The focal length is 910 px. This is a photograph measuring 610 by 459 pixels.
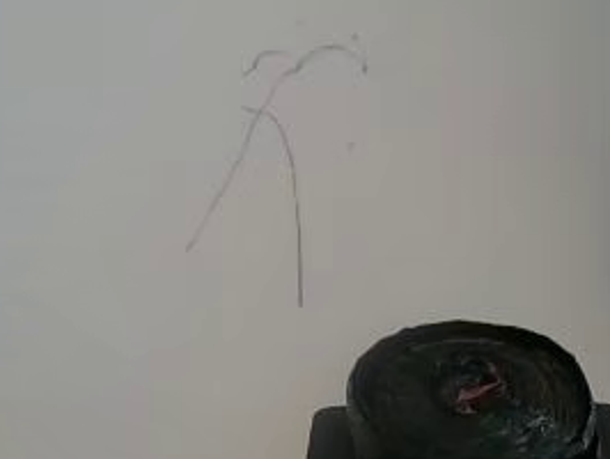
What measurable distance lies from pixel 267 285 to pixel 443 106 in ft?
0.711

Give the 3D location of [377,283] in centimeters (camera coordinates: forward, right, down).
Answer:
(56.5, 4.6, 3.4)

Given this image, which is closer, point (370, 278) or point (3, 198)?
point (3, 198)

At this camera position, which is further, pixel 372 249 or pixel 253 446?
pixel 372 249

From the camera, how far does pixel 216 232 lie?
1.517 feet

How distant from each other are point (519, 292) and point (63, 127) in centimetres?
42.1

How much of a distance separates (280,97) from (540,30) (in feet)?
1.110

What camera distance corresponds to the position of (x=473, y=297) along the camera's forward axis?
65.5 cm

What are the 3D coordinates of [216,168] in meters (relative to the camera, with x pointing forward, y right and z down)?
(0.465, -0.042, -0.029)

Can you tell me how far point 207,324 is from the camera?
0.455 m

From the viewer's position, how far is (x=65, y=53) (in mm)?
403

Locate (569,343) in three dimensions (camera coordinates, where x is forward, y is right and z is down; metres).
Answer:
(0.786, 0.238, 0.101)

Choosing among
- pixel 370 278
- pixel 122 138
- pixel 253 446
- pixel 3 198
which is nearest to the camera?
pixel 3 198

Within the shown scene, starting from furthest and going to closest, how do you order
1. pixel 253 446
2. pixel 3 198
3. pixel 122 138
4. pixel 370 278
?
pixel 370 278, pixel 253 446, pixel 122 138, pixel 3 198

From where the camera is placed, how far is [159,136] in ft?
1.438

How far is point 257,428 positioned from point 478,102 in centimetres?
31.4

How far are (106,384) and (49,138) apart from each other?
0.349ft

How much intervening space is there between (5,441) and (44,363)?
35 millimetres

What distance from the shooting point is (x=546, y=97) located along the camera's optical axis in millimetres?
761

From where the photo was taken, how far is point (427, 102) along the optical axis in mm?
616

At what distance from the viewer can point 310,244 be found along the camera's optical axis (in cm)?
51.8

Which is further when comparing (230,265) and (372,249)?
(372,249)

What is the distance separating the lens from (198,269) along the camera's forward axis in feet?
1.483
